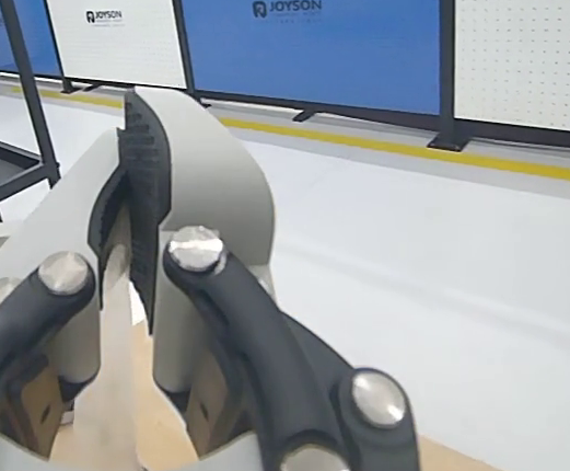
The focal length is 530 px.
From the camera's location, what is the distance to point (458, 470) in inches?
13.47

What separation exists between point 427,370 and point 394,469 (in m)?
1.466

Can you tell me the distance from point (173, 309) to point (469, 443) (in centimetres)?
134.7

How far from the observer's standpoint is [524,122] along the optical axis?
239.3 cm

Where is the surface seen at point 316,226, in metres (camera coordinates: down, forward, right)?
(-0.011, 2.030, 0.099)

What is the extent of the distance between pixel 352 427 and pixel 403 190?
7.243ft

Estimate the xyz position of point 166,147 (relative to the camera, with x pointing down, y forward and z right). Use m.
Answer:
(-0.014, 0.094, -0.021)

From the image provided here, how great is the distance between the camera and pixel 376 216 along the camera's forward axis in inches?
82.11

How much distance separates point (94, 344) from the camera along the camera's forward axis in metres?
0.087

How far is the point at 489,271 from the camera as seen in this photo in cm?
179.6

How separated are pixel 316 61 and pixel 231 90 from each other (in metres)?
0.593

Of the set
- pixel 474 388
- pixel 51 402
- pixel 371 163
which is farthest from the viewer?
pixel 371 163

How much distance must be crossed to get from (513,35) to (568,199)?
65.0 cm

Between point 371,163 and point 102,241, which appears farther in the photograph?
point 371,163

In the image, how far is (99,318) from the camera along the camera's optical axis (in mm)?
85

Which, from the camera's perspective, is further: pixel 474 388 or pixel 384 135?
pixel 384 135

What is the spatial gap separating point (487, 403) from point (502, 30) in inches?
58.36

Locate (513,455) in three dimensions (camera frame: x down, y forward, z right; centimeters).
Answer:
(42.8, 129.7, 43.6)

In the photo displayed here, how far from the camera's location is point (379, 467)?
0.246ft

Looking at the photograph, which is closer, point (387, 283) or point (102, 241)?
point (102, 241)

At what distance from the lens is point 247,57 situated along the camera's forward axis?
287.0 cm

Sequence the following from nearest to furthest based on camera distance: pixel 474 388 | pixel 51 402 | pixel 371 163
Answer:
pixel 51 402 < pixel 474 388 < pixel 371 163

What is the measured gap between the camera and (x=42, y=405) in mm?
81
